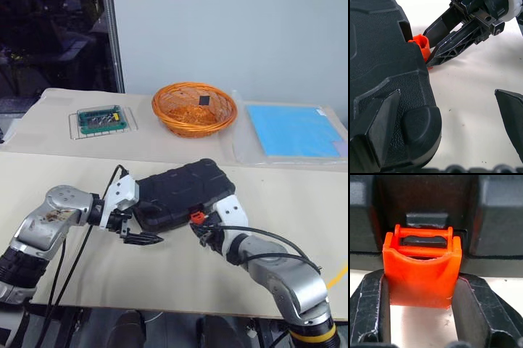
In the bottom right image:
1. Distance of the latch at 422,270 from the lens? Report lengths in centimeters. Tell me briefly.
Along the camera's viewing axis, the latch at 422,270 is 9.2 cm out.
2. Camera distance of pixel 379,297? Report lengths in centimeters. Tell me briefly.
Seen from the camera, pixel 379,297 lies at a depth of 7.8 cm.
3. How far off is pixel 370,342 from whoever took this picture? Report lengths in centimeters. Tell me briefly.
The camera sees pixel 370,342 at a depth of 6.0 cm.
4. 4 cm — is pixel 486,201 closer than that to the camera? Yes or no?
No
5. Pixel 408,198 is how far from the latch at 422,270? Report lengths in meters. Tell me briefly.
The Euclidean distance from the latch at 422,270 to pixel 408,198 measures 0.027 m.
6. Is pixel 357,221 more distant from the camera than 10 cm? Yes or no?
No
